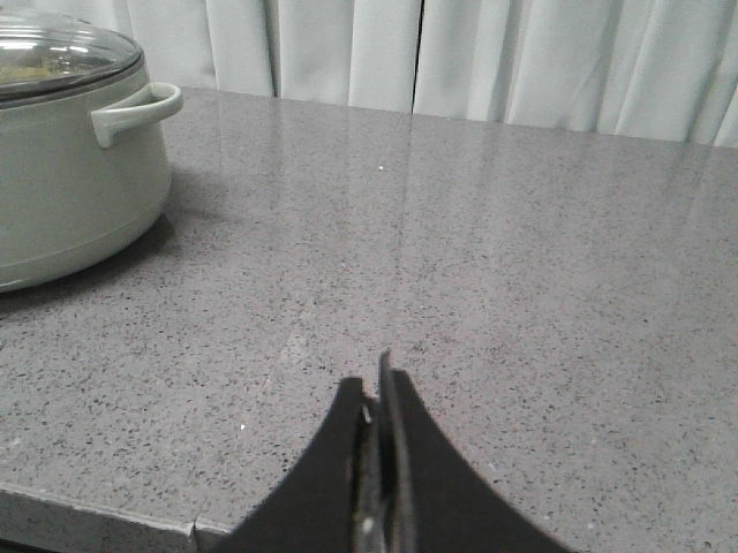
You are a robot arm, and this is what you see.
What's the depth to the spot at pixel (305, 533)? 6.4 cm, roughly.
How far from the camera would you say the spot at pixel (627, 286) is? 44.1 cm, roughly.
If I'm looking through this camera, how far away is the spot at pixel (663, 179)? I'd say 62.6 cm.
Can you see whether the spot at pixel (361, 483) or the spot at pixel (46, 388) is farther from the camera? The spot at pixel (46, 388) is further away.
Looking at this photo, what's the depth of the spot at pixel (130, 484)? It's 27.5 cm away.
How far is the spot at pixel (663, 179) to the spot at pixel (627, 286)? 24.7 cm or so.
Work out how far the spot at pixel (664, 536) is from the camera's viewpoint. Approximately 26.6 cm.
